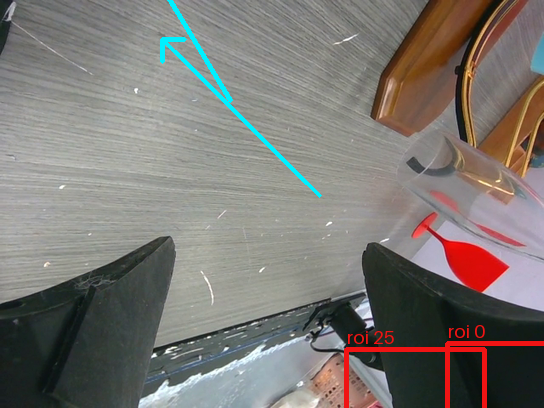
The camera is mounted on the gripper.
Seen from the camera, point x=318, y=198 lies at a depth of 38.0 cm.
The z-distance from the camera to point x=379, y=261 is 12.7 cm.
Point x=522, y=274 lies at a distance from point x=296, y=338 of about 54.3 cm.
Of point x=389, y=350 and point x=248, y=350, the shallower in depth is point x=389, y=350.
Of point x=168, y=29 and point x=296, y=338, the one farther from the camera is point x=296, y=338.
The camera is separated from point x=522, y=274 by 75.6 cm.
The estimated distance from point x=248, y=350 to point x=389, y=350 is 49.6 cm.
